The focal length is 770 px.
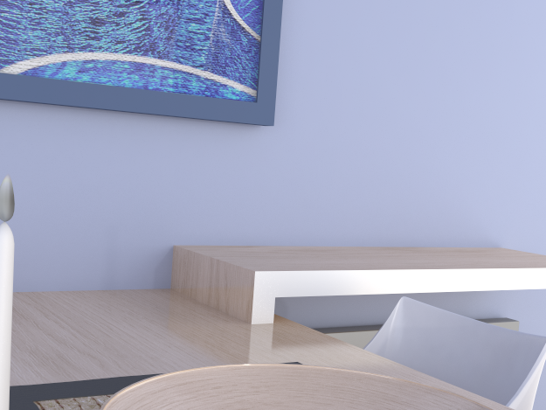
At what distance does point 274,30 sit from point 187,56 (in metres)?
0.28

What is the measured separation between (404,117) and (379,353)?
3.17 ft

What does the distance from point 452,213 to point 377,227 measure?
33 centimetres

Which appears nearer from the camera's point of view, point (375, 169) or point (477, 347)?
point (477, 347)

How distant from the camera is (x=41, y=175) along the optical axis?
1952 millimetres

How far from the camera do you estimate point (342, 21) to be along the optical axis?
93.8 inches

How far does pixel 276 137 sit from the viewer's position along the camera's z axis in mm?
2300

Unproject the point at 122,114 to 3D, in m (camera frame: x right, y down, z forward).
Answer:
(-0.40, -0.24, 2.05)

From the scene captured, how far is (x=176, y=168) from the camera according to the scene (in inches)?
84.3

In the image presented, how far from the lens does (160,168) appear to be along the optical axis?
2118 mm

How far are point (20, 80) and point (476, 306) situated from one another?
176 cm

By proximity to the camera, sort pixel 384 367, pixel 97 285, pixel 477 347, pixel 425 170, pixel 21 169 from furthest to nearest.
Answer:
1. pixel 425 170
2. pixel 97 285
3. pixel 21 169
4. pixel 477 347
5. pixel 384 367

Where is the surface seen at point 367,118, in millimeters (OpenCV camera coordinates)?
(300, -275, 2467)

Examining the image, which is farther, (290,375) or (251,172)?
(251,172)

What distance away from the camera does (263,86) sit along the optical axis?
2.18 meters

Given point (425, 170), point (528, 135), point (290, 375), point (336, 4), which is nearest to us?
point (290, 375)

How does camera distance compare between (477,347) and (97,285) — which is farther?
(97,285)

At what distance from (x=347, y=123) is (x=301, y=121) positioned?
0.56 ft

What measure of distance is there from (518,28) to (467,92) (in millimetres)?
334

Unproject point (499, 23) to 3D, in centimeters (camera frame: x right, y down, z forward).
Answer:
(80, -64, 273)

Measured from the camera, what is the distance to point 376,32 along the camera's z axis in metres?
2.46

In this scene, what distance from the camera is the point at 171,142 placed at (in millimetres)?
2127

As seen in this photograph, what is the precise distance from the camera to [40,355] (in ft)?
4.52
